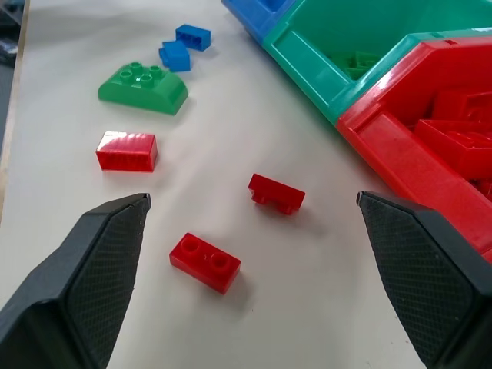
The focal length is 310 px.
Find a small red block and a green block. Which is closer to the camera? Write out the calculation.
Small red block: pixel (267, 191), depth ~ 17.0 cm
Green block: pixel (151, 88), depth ~ 22.0 cm
Comparison: 17.0 < 22.0
Answer: small red block
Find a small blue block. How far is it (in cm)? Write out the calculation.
Location: (197, 38)
Opposite edges: (176, 33), (210, 42)
Span in pixels = sqrt((210 - 176)**2 + (42 - 33)**2) = 35 px
Physical span ~ 3.4 cm
Depth = focal length * physical span / span in pixels = 310 * 3.4 / 35 = 30.1 cm
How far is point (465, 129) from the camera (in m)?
0.17
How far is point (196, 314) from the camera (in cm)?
13.3
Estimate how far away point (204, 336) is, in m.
0.13
